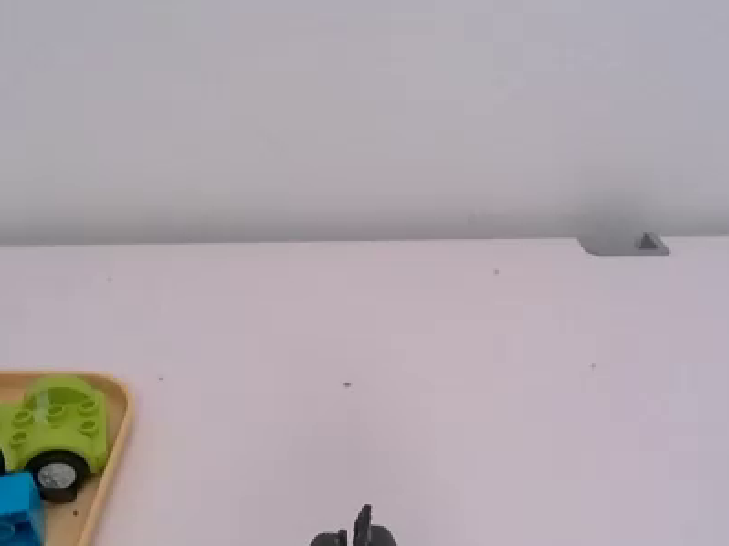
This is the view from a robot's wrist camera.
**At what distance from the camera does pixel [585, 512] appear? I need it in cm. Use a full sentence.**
From the viewpoint of this photo, pixel [585, 512] is 33 cm away.

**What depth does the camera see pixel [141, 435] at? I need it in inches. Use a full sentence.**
Pixel [141, 435] has a depth from the camera of 14 in.

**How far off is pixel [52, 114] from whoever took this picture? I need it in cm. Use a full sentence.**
The z-distance from the camera to pixel [52, 114] is 53 cm.

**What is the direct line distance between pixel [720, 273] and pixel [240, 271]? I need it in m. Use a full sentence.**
A string stretched from pixel [720, 273] to pixel [240, 271] would measure 0.35 m.

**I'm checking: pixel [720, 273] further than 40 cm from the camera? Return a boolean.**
True

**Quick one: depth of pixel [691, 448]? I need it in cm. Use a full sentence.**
Seen from the camera, pixel [691, 448] lies at a depth of 37 cm.

